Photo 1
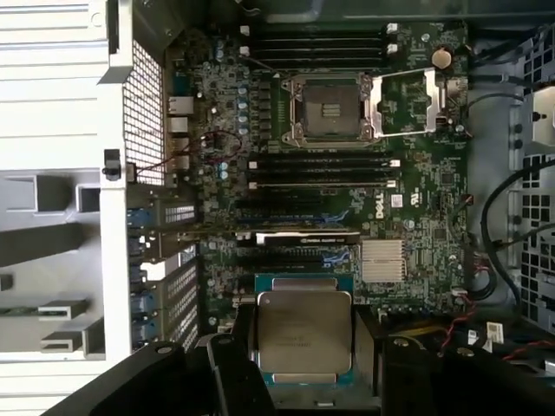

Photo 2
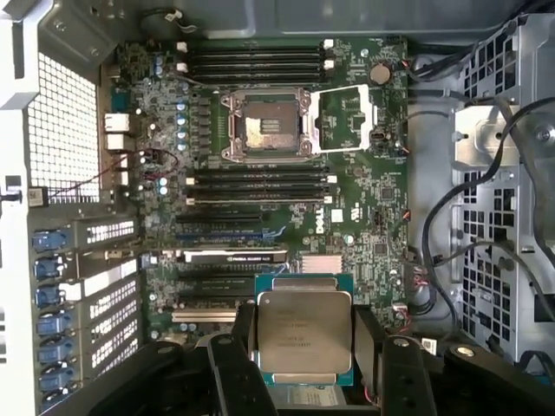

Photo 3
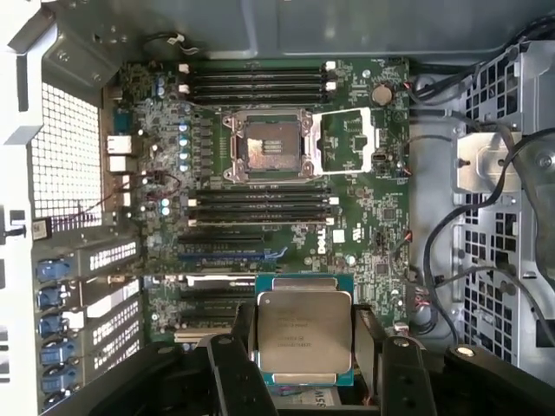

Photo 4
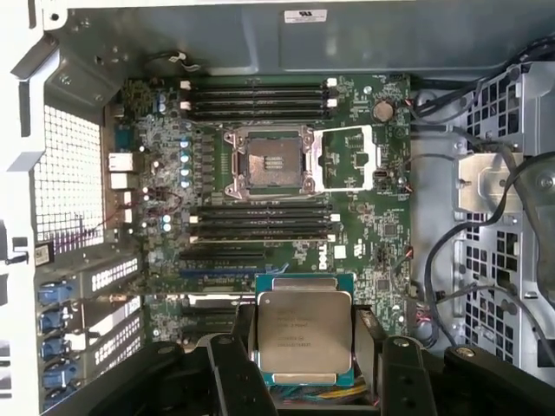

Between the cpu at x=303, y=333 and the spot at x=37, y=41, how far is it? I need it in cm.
23.4
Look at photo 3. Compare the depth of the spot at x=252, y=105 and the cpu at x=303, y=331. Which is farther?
spot at x=252, y=105
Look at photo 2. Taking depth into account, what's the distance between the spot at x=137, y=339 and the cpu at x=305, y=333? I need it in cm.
27.0
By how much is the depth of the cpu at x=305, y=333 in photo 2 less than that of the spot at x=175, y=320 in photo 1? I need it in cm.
13.3
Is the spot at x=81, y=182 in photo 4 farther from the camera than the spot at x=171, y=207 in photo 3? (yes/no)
no
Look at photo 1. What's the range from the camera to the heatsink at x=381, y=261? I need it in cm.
35.9
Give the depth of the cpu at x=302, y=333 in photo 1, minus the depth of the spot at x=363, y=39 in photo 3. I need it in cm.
-16.9
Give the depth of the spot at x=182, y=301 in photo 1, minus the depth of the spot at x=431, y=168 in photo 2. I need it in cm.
-6.7
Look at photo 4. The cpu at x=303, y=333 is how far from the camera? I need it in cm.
15.5
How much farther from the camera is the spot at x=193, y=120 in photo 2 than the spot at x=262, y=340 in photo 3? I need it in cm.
20.2
